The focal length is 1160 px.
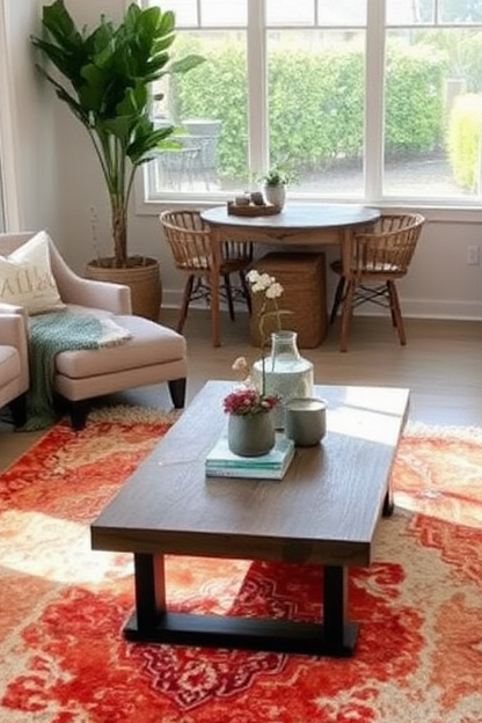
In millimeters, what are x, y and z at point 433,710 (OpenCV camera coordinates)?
(474, 859, 2813)

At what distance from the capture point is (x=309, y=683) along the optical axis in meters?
2.95

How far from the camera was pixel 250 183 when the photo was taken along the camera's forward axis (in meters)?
7.04

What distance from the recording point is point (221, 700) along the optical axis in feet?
9.45

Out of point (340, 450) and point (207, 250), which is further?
point (207, 250)

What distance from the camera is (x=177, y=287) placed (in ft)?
23.8

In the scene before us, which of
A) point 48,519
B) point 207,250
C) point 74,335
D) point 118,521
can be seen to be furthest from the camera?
point 207,250

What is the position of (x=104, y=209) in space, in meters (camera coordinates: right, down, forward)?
(-0.83, -0.93, 7.18)

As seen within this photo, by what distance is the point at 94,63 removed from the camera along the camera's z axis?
20.9 ft

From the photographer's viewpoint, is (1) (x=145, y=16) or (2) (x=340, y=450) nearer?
(2) (x=340, y=450)

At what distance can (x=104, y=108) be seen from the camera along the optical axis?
646cm

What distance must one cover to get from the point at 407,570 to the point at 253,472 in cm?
65

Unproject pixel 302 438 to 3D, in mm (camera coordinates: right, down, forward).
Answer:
(189, 235, 3507)

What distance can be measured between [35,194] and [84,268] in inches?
22.1

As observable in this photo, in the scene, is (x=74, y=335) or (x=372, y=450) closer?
(x=372, y=450)

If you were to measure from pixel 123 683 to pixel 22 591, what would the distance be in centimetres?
65

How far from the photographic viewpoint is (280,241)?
6.03m

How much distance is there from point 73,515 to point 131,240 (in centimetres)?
349

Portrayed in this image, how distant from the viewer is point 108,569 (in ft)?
11.9

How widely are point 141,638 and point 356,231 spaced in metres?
3.44

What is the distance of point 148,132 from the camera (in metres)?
6.46

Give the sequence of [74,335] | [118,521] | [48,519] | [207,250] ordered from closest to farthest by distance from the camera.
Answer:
[118,521] → [48,519] → [74,335] → [207,250]

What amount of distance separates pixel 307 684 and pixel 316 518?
16.6 inches
